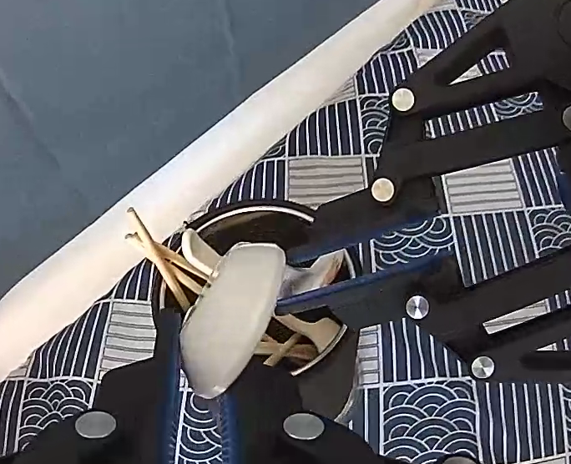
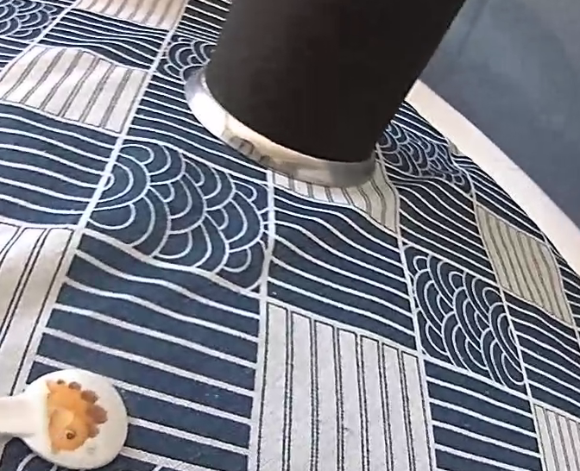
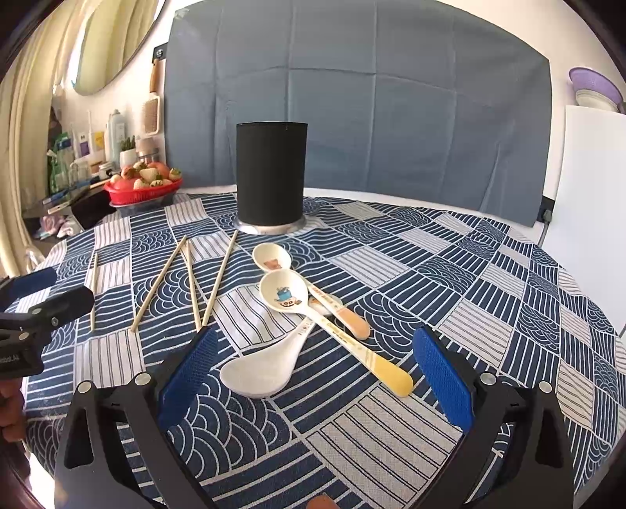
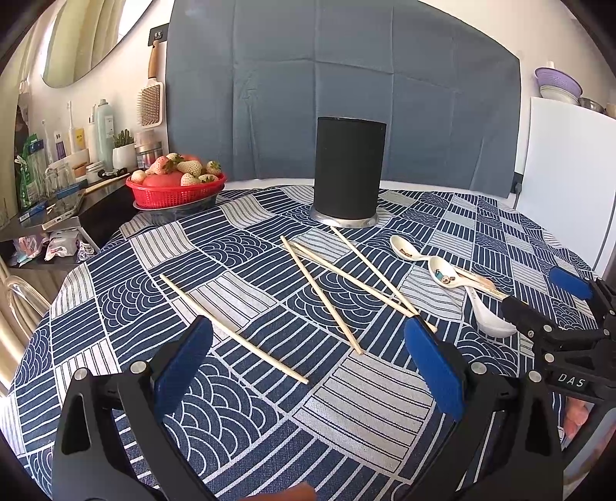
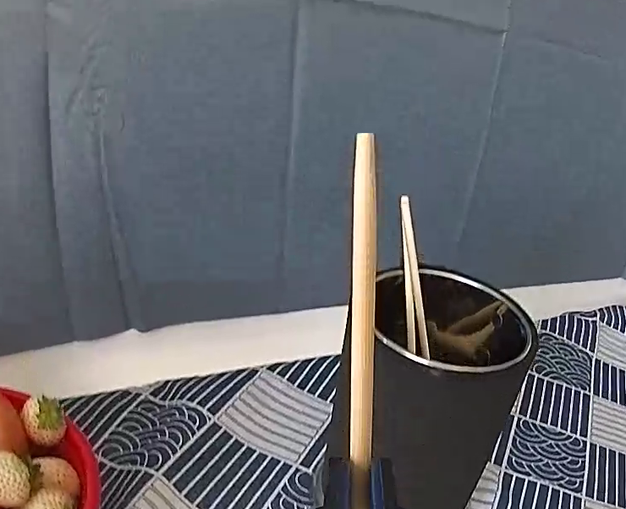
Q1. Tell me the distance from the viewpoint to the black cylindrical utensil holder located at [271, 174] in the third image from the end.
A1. Estimated at 12.2 in.

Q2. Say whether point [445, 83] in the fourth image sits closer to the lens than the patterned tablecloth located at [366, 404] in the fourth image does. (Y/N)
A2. N

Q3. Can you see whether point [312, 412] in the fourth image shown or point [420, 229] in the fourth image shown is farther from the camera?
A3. Point [420, 229] in the fourth image shown.

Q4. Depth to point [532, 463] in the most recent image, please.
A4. It's roughly 15.2 in from the lens.

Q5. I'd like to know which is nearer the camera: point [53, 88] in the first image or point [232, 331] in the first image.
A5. Point [232, 331] in the first image sits closer.

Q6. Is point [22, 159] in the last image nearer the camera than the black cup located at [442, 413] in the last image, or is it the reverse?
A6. I'd say the black cup located at [442, 413] in the last image.

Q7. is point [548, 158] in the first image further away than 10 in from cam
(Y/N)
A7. Y

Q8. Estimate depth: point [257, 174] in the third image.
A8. It's roughly 12.2 in from the lens.

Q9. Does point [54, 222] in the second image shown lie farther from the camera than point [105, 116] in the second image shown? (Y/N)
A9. N

